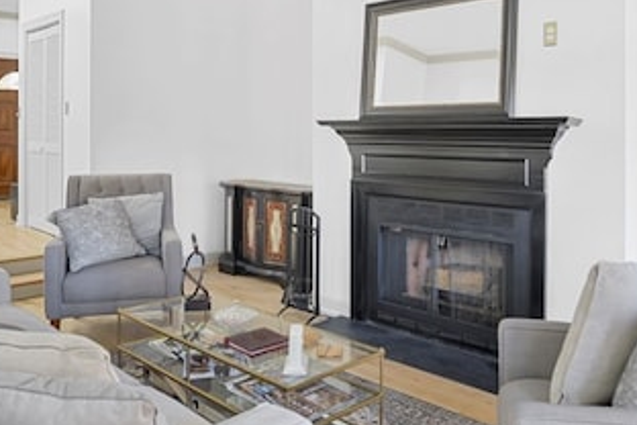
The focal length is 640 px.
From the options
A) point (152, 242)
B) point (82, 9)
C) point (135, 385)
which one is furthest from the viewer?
point (82, 9)

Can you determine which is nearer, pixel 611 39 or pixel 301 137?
pixel 611 39

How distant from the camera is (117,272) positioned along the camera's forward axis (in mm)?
3570

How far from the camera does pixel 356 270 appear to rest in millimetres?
3897

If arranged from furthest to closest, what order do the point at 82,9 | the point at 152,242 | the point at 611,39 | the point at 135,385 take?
the point at 82,9 > the point at 152,242 > the point at 611,39 > the point at 135,385

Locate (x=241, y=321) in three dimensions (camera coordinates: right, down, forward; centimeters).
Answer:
(-34, 47, 289)

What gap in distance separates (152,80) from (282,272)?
6.14 ft

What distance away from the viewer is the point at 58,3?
5238mm

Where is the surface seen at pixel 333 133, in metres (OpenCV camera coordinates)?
(0.10, -0.51, 4.00)

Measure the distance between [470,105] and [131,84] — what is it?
2911mm

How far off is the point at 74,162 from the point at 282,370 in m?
3.51

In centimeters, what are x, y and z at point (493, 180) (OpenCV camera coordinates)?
(88, -17, 322)

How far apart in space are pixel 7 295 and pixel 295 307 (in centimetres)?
191

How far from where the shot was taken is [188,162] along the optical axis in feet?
17.7

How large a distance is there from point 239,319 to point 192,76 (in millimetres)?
3006

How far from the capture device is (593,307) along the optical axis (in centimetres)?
162

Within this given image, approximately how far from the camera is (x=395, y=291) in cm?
375

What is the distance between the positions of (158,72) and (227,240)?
151cm

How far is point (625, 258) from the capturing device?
2851 millimetres

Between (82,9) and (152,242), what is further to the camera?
(82,9)

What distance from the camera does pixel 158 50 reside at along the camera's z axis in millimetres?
5115

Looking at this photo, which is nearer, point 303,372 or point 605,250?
point 303,372

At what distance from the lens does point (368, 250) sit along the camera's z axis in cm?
384
